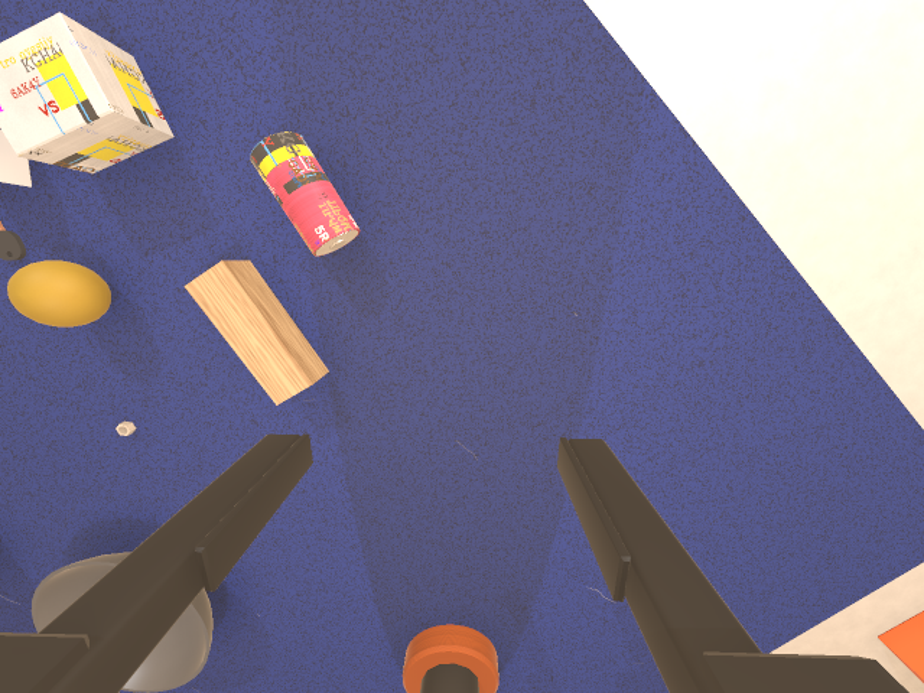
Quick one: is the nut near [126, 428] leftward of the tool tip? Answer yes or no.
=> yes
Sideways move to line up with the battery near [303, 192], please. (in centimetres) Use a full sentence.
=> Compared with the fingertips, the battery near [303, 192] sits off to the side by 8.4 centimetres left.
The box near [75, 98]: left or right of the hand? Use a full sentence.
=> To center on the box near [75, 98], the arm must translate left.
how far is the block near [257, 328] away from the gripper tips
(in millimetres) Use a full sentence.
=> The gap between the jaw tips and the block near [257, 328] is about 174 millimetres.
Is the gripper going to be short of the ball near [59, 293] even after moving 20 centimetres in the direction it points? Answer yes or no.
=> no
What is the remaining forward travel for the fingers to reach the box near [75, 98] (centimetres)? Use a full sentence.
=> Looking down the gripper's axis, the fingertips are behind the box near [75, 98] by 10.7 centimetres.
